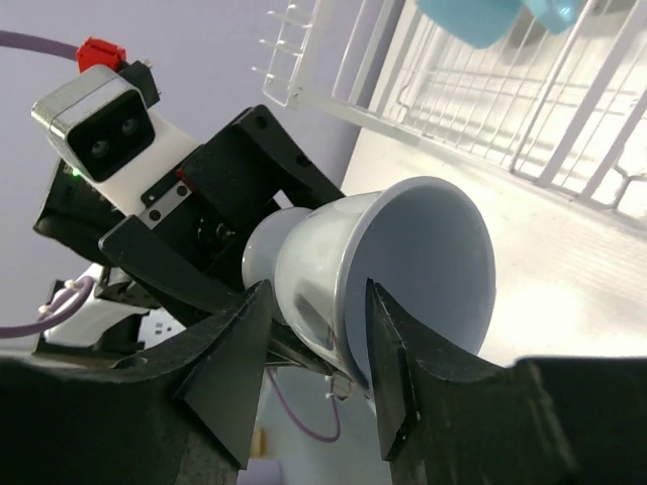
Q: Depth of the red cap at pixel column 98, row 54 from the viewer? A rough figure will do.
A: I'd say 0.19m.
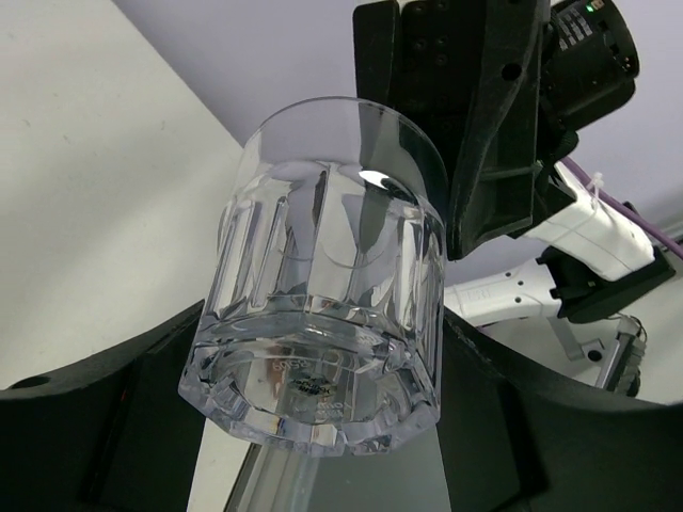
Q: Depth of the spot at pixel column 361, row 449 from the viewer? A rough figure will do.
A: I'd say 0.11m.
